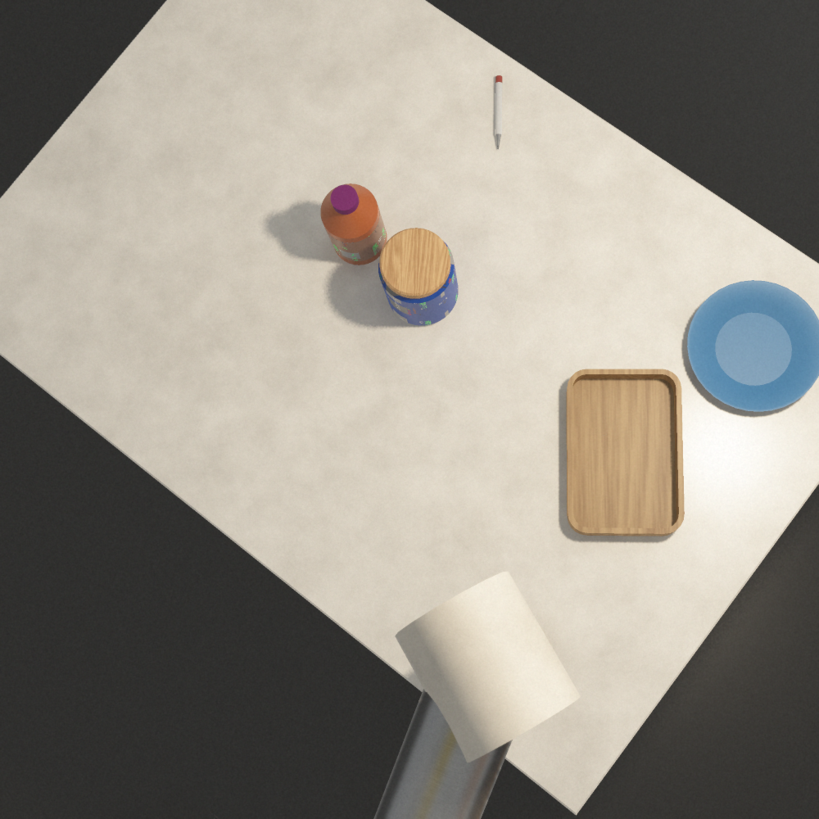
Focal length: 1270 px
what depth is the plate at (x=755, y=346) at
Measure in cm.
around 146 cm
Along the viewing direction, how far away is the point at (x=322, y=55) in cm?
around 158 cm
what is distance between the tray at (x=625, y=452) and the bottle at (x=354, y=223)
Measure in cm.
around 40 cm
For my depth test, please say which of the jar at (x=418, y=276) and the point at (x=335, y=703) is the farther object.
the point at (x=335, y=703)
The plate at (x=755, y=346) is how far from the jar at (x=418, y=276) in cm?
around 40 cm
From the point at (x=595, y=522), how far is the point at (x=178, y=800) in cm?
around 126 cm
